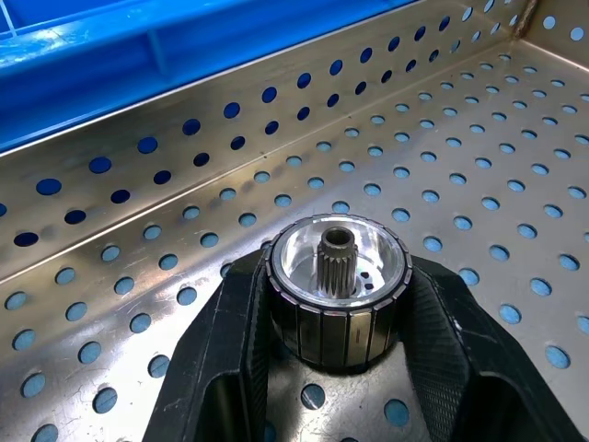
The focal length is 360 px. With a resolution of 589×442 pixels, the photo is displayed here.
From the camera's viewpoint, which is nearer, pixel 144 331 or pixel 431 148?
pixel 144 331

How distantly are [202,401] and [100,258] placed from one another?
0.259ft

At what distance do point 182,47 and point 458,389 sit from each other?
10.8 centimetres

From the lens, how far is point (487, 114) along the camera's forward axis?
0.16 meters

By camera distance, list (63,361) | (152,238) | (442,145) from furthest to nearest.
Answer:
(442,145), (152,238), (63,361)

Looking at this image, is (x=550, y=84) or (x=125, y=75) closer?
(x=125, y=75)

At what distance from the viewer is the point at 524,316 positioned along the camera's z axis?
0.10 metres

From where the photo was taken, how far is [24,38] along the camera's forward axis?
0.283 feet

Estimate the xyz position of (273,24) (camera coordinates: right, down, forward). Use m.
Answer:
(-0.006, -0.066, 0.117)

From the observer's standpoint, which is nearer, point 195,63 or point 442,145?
point 195,63

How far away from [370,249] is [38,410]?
0.09m

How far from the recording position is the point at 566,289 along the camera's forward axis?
0.351ft

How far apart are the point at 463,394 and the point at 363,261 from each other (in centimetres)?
3.5

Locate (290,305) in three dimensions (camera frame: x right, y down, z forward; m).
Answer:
(0.000, 0.017, 0.077)

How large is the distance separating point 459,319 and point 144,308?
8.5 cm

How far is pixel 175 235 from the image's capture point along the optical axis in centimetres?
12.1

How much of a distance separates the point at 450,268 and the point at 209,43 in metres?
0.10

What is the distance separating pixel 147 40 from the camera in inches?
3.73

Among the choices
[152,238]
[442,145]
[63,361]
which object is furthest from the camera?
[442,145]

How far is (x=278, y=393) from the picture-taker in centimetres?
9.0

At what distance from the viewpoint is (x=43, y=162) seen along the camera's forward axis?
0.10 m

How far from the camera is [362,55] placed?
14.3 cm

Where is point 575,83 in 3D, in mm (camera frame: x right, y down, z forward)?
(138, -70, 173)
